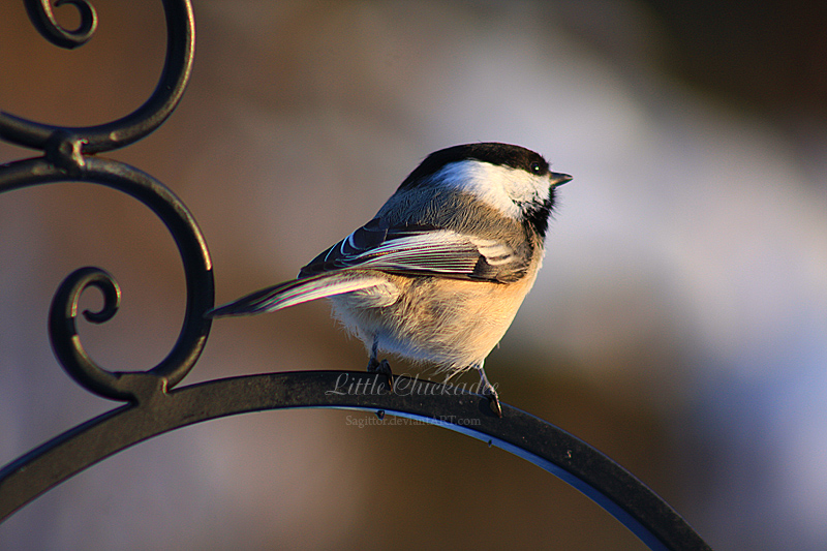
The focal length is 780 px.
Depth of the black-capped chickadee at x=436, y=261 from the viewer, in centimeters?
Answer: 22.5
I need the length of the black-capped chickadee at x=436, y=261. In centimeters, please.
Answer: 11.8
